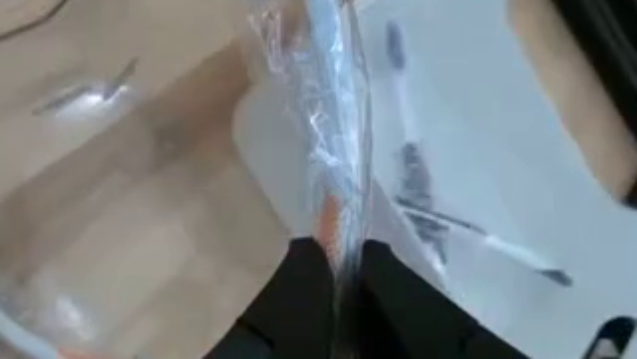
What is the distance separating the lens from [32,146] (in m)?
0.232

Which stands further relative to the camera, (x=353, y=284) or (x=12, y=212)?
(x=12, y=212)

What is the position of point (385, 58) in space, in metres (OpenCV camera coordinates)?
(0.031, -0.058, 0.311)

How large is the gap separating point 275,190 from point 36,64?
11.0 cm

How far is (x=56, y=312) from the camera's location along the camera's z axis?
0.227 m

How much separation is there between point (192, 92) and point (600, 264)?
0.690 feet

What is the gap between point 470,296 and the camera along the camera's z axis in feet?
1.033

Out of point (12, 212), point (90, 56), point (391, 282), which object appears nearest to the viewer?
point (391, 282)

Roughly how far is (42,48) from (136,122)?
1.77 inches

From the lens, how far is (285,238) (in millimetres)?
284

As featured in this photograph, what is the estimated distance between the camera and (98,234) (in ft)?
0.786

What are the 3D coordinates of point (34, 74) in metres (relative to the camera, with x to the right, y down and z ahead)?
(-0.107, -0.039, 0.237)

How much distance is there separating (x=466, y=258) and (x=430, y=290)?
238 mm

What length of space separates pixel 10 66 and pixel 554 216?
0.260m

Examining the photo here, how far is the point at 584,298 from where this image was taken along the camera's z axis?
1.037 feet

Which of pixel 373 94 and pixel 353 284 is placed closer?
pixel 353 284

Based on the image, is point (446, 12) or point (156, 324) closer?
point (156, 324)

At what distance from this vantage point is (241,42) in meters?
0.291

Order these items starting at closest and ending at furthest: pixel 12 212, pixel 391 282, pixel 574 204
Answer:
1. pixel 391 282
2. pixel 12 212
3. pixel 574 204

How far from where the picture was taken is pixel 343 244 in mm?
102

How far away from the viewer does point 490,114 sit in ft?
1.099

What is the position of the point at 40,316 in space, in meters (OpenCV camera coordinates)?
(-0.098, 0.048, 0.223)

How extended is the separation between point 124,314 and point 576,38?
34.2 centimetres
